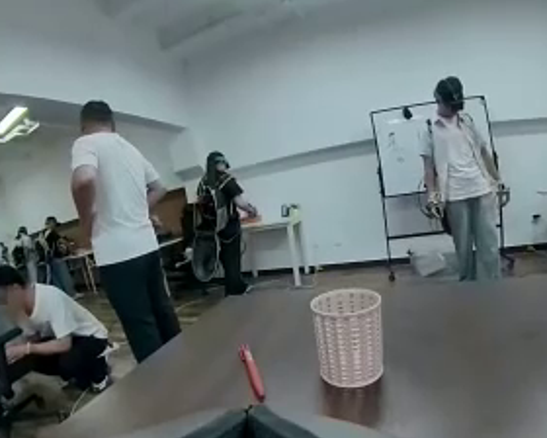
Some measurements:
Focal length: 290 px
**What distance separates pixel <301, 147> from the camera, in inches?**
Looks like 136 in.

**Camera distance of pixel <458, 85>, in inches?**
Close to 73 in.

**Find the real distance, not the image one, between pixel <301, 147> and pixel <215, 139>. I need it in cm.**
Looks like 114 cm.

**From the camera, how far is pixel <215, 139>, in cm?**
It's 380 cm away.

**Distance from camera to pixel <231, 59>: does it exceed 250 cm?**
Yes

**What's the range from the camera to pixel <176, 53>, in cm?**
I'd estimate 360 cm.

